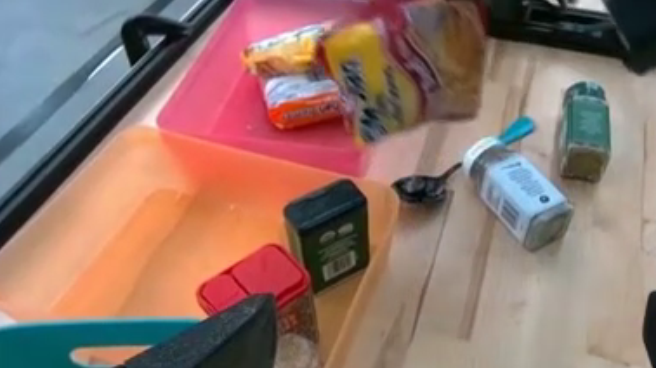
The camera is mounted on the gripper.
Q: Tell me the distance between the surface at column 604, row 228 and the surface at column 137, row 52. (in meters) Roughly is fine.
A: 0.57 metres
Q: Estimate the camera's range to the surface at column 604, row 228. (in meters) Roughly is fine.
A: 0.48 metres
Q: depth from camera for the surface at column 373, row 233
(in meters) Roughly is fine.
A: 0.46 metres
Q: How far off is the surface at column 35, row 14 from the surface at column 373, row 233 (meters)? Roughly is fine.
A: 2.66 metres
